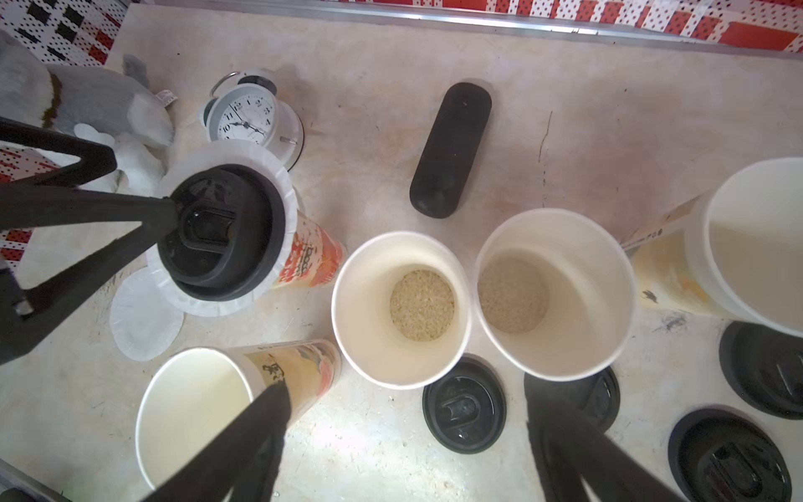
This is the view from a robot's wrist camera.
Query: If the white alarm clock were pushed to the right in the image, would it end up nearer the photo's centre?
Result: yes
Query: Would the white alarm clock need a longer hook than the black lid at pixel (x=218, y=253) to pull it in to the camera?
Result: yes
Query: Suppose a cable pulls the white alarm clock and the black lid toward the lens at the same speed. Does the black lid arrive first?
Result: yes
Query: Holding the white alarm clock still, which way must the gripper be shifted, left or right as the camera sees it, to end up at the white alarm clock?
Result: left
